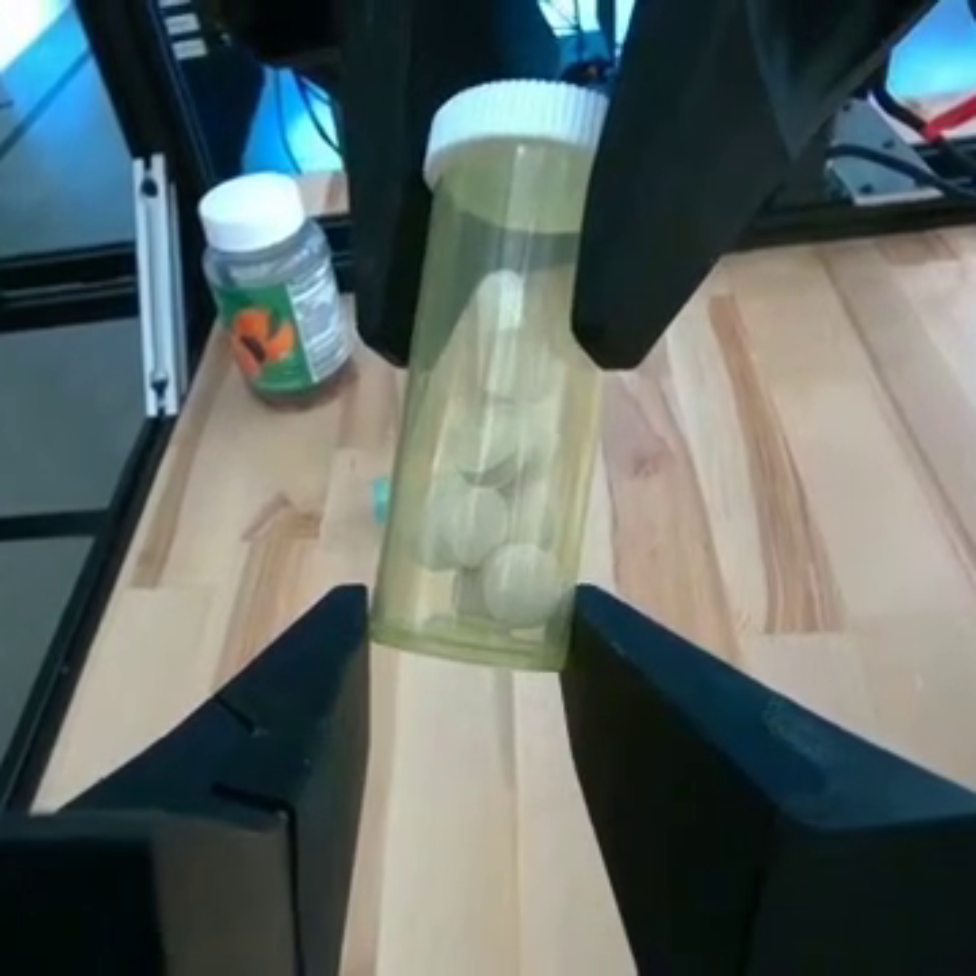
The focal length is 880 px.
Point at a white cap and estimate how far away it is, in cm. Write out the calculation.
Pixel: (253, 207)
Opposite edges: (203, 228), (298, 196)
Apparent size = √((298 − 203)² + (228 − 196)²) = 100 px
Actual size ≈ 4.9 cm
Depth = focal length × actual size ÷ apparent size = 880 × 4.9 ÷ 100 = 43.1 cm
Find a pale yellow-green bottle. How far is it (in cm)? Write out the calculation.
Pixel: (500, 421)
Opposite edges: (469, 659), (537, 83)
Apparent size = √((537 − 469)² + (659 − 83)²) = 580 px
Actual size ≈ 6.2 cm
Depth = focal length × actual size ÷ apparent size = 880 × 6.2 ÷ 580 = 9.4 cm
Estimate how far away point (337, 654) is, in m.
0.08
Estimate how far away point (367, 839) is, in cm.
30.7
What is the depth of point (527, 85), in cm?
9.5
